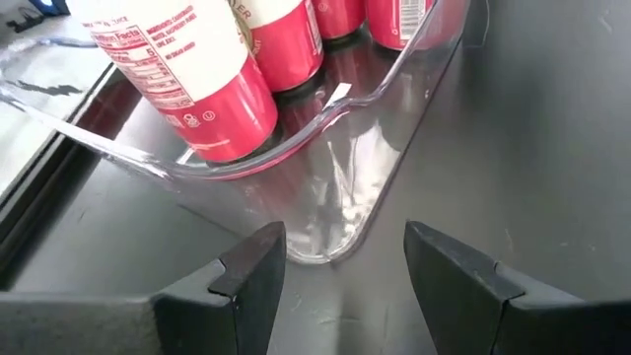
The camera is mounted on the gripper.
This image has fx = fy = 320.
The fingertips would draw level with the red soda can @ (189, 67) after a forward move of 0.073 meters.
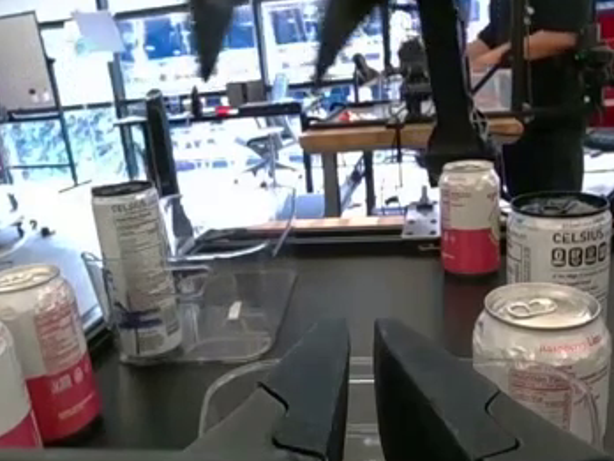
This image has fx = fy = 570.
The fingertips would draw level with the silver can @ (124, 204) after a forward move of 0.386 meters.
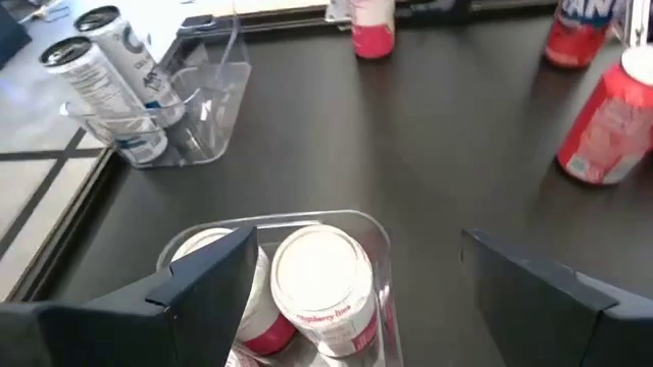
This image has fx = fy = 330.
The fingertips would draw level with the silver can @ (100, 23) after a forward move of 0.325 meters.
